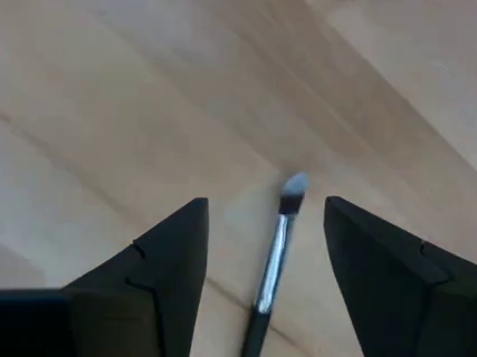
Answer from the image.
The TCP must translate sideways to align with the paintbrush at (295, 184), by 8 mm right.
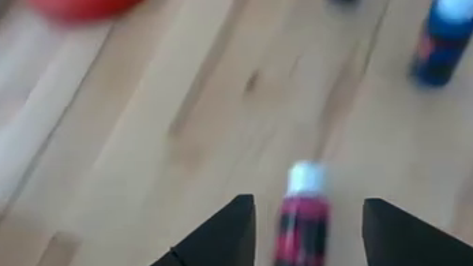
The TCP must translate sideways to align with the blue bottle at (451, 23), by 105 mm right.
